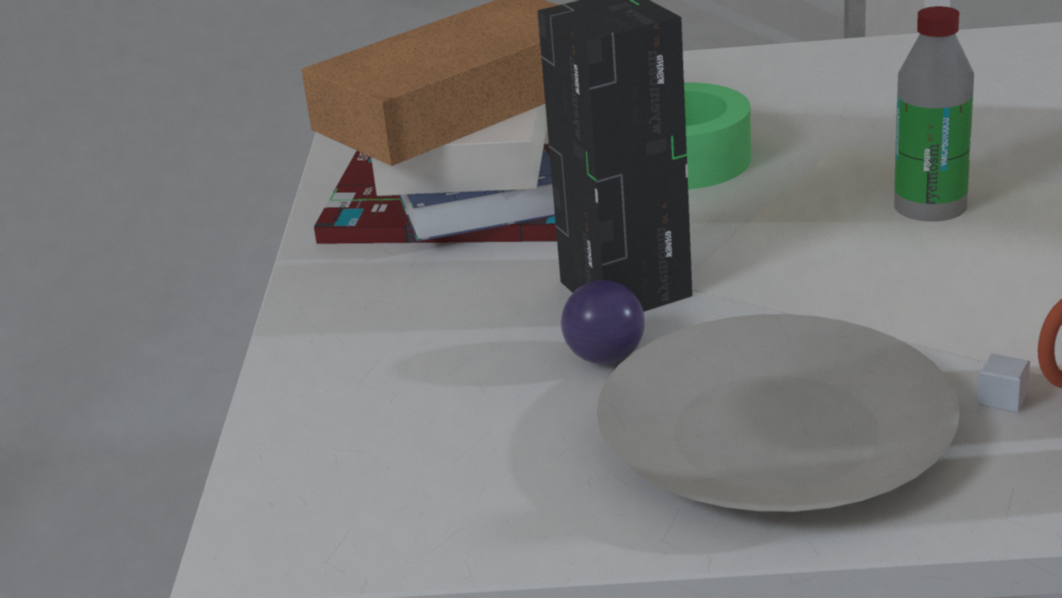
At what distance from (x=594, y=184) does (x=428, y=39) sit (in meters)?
0.263

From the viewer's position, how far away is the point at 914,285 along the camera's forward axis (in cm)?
114.4

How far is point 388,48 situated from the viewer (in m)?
1.265

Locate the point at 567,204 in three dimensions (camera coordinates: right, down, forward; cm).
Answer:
(2.6, -6.7, 113.7)

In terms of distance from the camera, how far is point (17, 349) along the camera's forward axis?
112.87 inches

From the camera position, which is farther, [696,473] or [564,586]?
[696,473]

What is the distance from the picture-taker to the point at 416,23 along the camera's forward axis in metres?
4.229

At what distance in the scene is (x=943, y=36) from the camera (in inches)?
45.99

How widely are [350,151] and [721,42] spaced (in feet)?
8.519

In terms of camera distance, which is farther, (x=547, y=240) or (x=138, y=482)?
(x=138, y=482)

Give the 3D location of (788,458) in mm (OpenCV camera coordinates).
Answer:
(156, 96, 967)

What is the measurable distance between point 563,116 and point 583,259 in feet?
0.349

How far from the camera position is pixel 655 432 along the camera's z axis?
3.269ft

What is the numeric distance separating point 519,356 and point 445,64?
25.4 cm

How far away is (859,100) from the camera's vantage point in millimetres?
1445

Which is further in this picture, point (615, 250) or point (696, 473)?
point (615, 250)

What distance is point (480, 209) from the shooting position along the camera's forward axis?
1.240m

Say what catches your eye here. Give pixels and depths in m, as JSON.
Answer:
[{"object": "plate", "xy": [777, 412], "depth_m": 1.011}, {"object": "block", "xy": [1003, 382], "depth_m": 0.990}]
